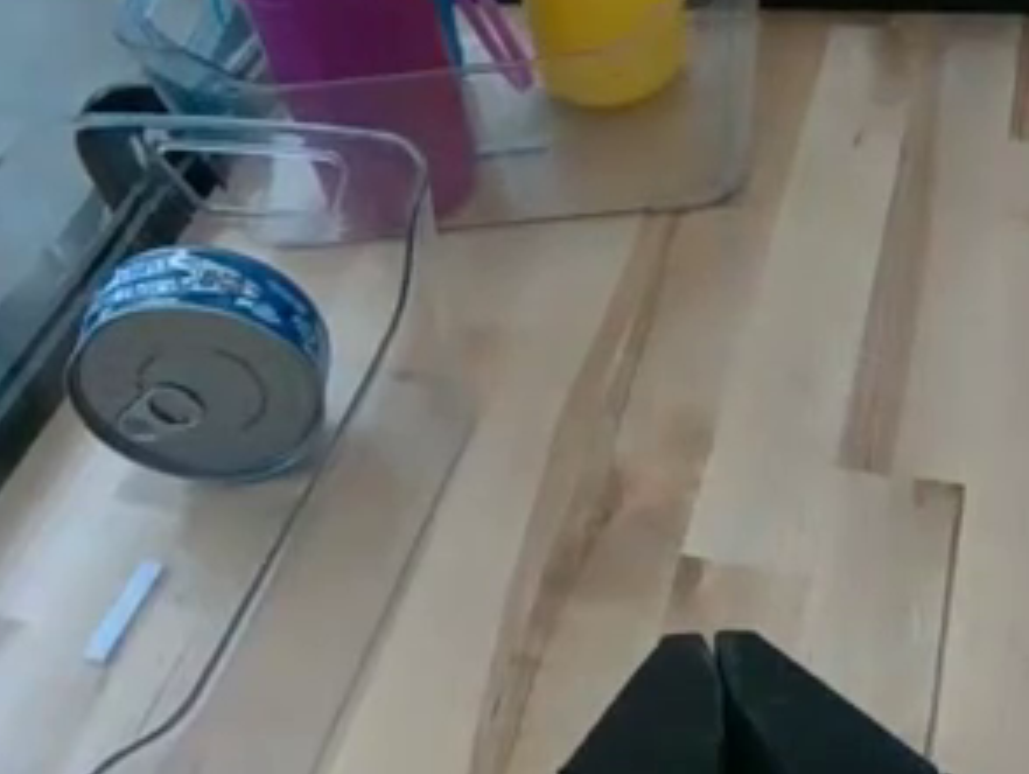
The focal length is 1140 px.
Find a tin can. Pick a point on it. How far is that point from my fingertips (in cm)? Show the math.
Where the fingertips would meet: at (716, 674), depth ≈ 11.0 cm
Tin can: at (201, 348), depth ≈ 37.4 cm
Forward = object depth - fingertip depth = 37.4 - 11.0 = 26.4 cm
Right of the fingertips ≈ -14.6 cm
Down from the fingertips ≈ -6.1 cm
Distance = √(forward² + right² + down²) = √(26.4² + (-14.6)² + (-6.1)²) = 30.8 cm
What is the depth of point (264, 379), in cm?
38.6
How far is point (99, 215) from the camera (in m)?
0.524
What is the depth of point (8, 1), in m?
2.554
